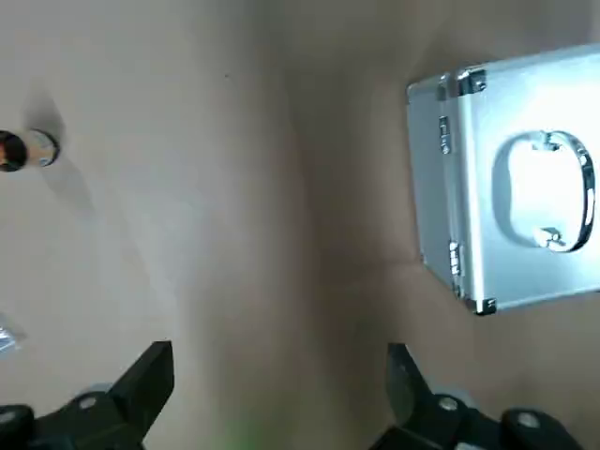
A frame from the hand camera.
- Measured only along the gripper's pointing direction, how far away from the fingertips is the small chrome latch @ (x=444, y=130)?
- 22.4 centimetres.
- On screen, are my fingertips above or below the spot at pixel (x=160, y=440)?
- The fingertips appear above the spot at pixel (x=160, y=440) in the camera image.
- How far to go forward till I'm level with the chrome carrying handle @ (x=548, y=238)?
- Something like 20.3 centimetres.
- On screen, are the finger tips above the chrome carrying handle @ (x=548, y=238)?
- No.
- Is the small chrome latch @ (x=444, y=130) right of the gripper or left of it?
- Easy: right.
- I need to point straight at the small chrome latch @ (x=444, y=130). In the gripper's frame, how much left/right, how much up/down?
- The gripper should go 14.7 centimetres right and 12.3 centimetres up.
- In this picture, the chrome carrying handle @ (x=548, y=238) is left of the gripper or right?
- Right.
